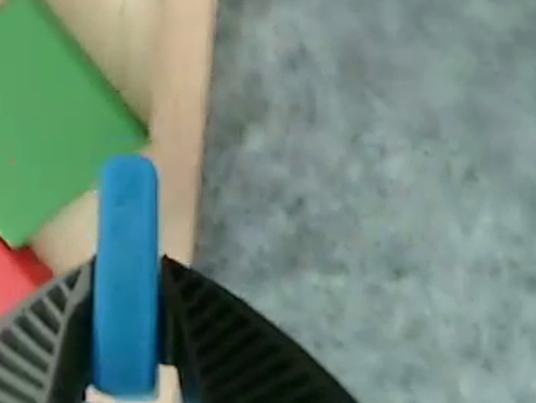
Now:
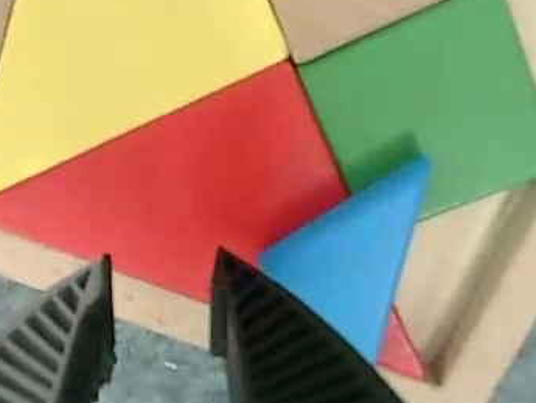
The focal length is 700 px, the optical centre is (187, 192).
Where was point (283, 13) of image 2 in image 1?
out of view
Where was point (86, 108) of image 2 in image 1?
out of view
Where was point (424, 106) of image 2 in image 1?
[6, 117]
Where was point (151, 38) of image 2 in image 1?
out of view
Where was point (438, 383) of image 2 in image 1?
hidden
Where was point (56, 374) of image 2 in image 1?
on the gripper
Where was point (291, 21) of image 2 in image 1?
out of view
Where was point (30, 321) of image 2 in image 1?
on the gripper
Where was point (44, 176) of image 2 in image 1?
out of view
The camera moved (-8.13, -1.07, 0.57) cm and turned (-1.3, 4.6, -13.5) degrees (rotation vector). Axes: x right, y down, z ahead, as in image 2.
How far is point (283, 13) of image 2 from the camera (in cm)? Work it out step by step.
Same point in image 1: out of view, so can't triangulate
Depth ~ 12.1 cm
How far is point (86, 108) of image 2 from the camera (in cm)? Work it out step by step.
Same point in image 1: out of view, so can't triangulate
Depth ~ 12.9 cm
